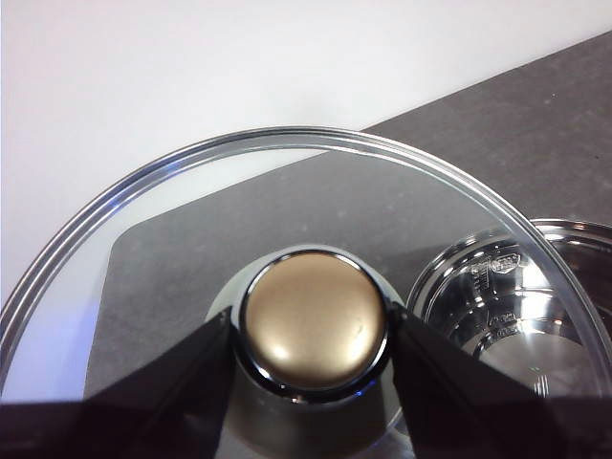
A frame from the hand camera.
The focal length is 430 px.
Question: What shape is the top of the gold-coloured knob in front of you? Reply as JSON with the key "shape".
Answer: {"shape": "round"}

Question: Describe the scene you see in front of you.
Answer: A clear lid with a metal rim and a gold-topped knob fills much of the view, with the dark fingers of my gripper on either side of the knob. To the right is a shiny metal vessel, partly seen through the lid. They are over a dark grey surface, with a white area beyond it.

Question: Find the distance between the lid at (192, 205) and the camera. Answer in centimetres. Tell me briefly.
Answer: In camera coordinates, the lid at (192, 205) has a depth of 87 cm.

